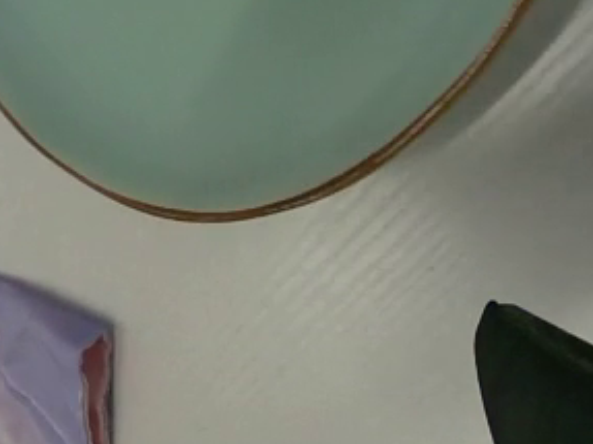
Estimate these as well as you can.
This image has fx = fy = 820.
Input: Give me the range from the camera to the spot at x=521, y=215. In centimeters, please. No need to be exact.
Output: I'd estimate 19 centimeters.
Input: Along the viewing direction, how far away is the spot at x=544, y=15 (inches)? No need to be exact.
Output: 7 inches or so.
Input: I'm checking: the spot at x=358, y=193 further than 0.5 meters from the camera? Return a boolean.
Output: false
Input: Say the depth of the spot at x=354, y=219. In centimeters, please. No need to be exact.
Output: That's 21 centimeters.
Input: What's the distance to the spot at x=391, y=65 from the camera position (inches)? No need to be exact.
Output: 7 inches or so.
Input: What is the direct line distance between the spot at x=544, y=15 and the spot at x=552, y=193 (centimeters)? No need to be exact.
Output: Around 4 centimeters.
